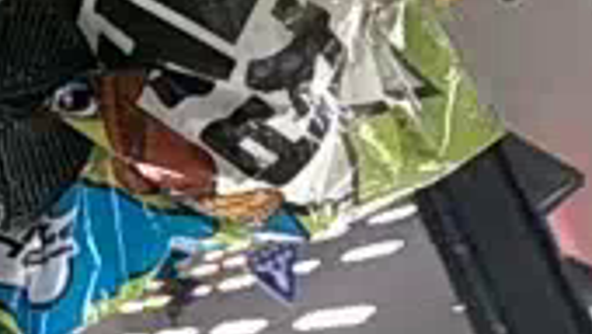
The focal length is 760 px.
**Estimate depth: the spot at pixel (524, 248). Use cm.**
About 188.2 centimeters

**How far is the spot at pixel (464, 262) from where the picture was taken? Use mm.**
About 1954 millimeters

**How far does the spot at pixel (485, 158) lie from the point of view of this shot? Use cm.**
About 188.1 centimeters

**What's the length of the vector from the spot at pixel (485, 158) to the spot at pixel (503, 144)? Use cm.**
About 5.6 centimeters

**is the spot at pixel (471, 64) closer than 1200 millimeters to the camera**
No

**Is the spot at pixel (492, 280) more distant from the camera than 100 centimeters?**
Yes

